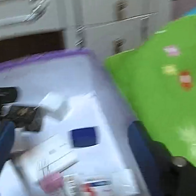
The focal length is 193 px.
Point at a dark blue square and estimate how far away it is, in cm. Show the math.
Pixel: (84, 137)
Edge pixels: (71, 139), (97, 136)
Size in the image = sqrt((97 - 71)^2 + (139 - 136)^2) = 26 px
Physical size: about 4.4 cm
Depth = focal length * physical size / size in the image = 193 * 4.4 / 26 = 32.7 cm
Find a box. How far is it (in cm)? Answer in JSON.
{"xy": [37, 63], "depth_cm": 37.6}
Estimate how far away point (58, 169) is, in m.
0.278
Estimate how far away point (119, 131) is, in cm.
25.8
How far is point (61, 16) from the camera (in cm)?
47.1
